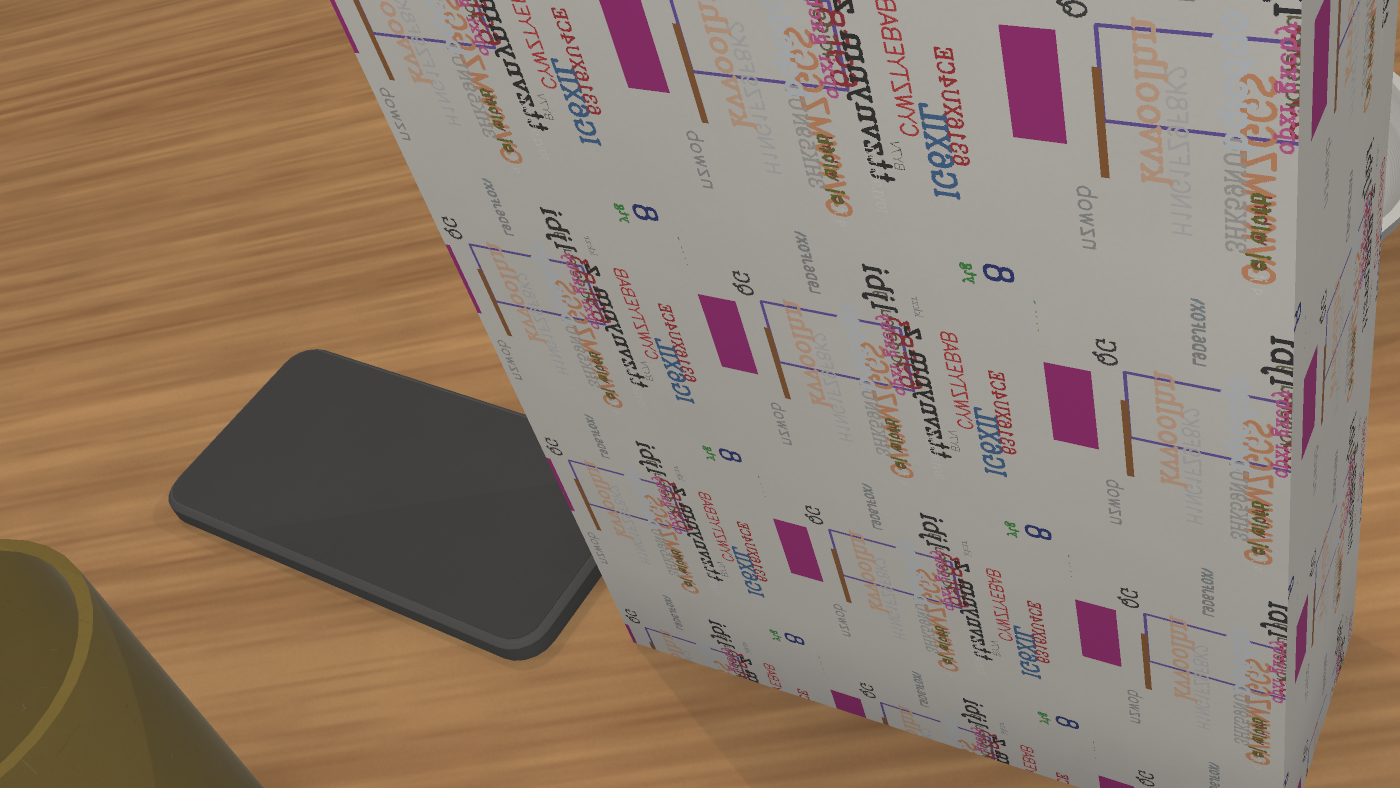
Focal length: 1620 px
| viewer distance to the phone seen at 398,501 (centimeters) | 44.8 |
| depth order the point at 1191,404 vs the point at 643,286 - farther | point at 643,286 |
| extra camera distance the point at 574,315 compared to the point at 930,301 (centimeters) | 5.2 |
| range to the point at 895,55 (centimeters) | 22.1 |
